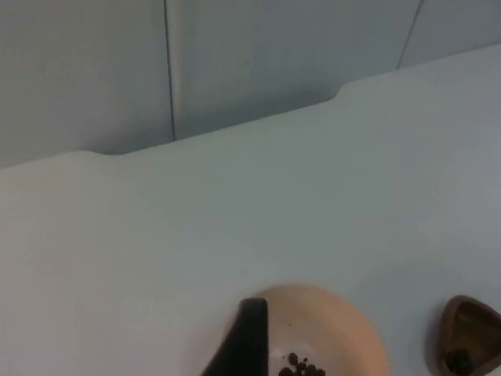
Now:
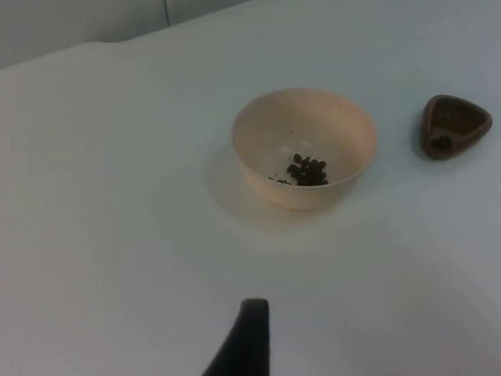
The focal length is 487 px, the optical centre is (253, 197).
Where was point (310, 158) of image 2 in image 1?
[307, 362]
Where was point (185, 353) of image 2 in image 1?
out of view
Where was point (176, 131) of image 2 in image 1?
[159, 293]
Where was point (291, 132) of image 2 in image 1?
[289, 325]
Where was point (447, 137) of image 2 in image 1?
[465, 352]
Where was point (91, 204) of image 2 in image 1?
out of view
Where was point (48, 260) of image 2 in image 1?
out of view
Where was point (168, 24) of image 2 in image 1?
[173, 135]
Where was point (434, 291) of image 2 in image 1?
out of view
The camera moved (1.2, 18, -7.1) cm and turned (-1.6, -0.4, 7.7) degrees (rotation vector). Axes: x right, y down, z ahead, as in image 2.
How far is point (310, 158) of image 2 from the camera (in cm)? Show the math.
Match in image 1: (307, 362)
Lens distortion: small
Corrected for the turn = (307, 362) rotated by (1.6, 0.4, -7.7) degrees = (330, 338)
Disparity in y = 338 - 158 = 180 px
Pixels from centre = 338 - 197 = 141 px
Depth = (focal length * move down - pixels from centre * move ahead) / disparity = (487 * 18 - 141 * (-7.1)) / 180 = (8766 - (-1001.1)) / 180 = 9767.1 / 180 = 54.3 cm
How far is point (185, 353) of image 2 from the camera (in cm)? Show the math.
Match in image 1: out of view, so can't triangulate
Estimated depth ≈ 40.8 cm
